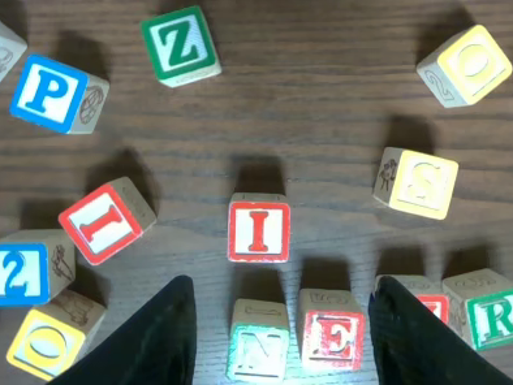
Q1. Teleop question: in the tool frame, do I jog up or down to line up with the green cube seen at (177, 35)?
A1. Up.

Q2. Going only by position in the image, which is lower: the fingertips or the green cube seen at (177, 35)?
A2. The fingertips.

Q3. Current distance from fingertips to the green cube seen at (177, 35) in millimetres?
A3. 145 mm.

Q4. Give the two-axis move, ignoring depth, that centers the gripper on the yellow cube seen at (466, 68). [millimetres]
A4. Right by 93 mm / up by 17 mm.

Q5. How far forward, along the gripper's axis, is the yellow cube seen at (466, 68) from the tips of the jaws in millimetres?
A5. 135 mm.

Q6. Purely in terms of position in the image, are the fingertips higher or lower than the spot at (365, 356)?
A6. Higher.

